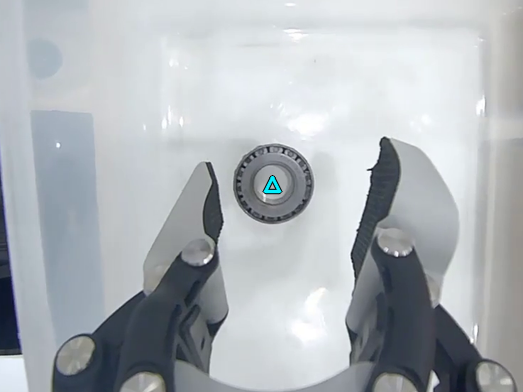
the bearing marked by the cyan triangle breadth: 3.8 cm
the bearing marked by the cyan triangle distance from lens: 16.9 cm
